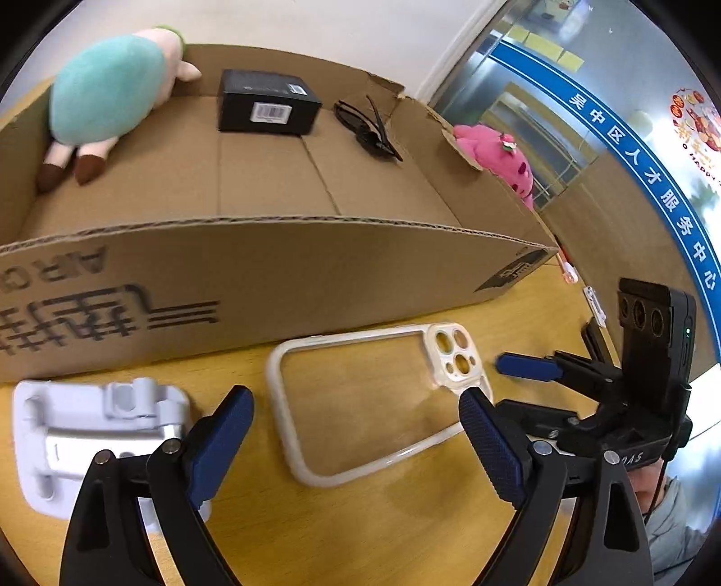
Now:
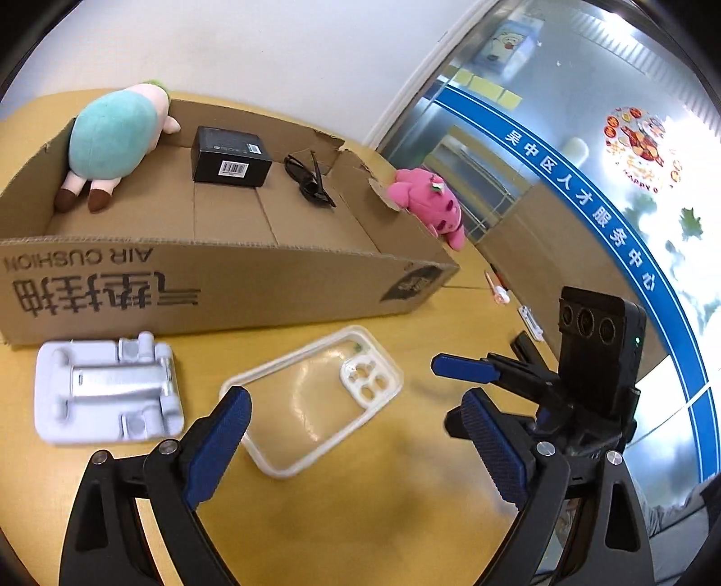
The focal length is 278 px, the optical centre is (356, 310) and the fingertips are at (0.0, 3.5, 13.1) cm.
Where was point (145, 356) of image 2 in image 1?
[143, 417]
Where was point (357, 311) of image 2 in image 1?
[444, 303]
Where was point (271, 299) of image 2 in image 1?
[332, 295]
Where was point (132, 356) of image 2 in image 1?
[126, 410]
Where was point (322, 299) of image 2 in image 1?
[402, 290]
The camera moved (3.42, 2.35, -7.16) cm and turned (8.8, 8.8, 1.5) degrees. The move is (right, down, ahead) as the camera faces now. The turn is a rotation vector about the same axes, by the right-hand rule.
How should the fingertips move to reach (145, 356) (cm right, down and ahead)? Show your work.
Same point in image 1: (143, 417)
Lens distortion: too large to triangulate
Depth by eye ~ 13.2 cm
Right of the camera ~ -12.8 cm
Down from the camera ~ 2.8 cm
From the fingertips = (right, down, depth) - fingertips = (-12.8, 2.8, 13.2) - (0.0, 3.5, 13.1) = (-12.8, -0.7, 0.1) cm
Is that point where the fingertips would close? no
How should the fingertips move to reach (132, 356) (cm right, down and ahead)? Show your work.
Same point in image 1: (126, 410)
Lens distortion: too large to triangulate
Depth by eye ~ 12.8 cm
Right of the camera ~ -13.8 cm
Down from the camera ~ 2.8 cm
From the fingertips = (right, down, depth) - fingertips = (-13.8, 2.8, 12.8) - (0.0, 3.5, 13.1) = (-13.8, -0.7, -0.3) cm
Is that point where the fingertips would close? no
